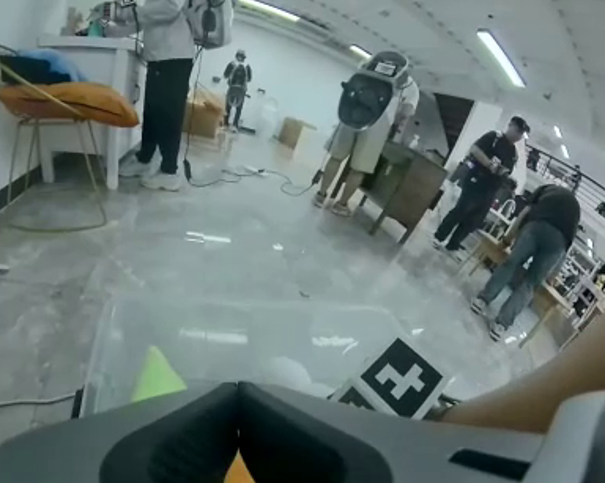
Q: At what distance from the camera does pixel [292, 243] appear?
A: 1.41 m.
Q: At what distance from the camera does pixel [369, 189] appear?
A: 2.61 m.
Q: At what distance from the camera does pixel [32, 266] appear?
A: 0.48 m.
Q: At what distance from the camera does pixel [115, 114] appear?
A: 0.69 m.
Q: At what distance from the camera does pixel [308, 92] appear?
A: 5.36 m.
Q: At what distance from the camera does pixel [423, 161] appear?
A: 1.95 m.
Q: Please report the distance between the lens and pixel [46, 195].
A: 0.80 m.
